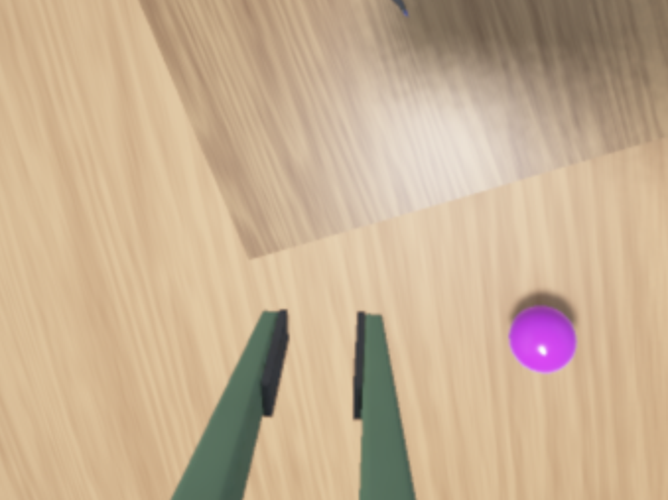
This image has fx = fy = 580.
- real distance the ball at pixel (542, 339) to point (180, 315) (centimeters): 23.5
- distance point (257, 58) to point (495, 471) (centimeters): 30.2
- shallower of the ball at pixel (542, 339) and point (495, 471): ball at pixel (542, 339)
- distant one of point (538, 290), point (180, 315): point (180, 315)
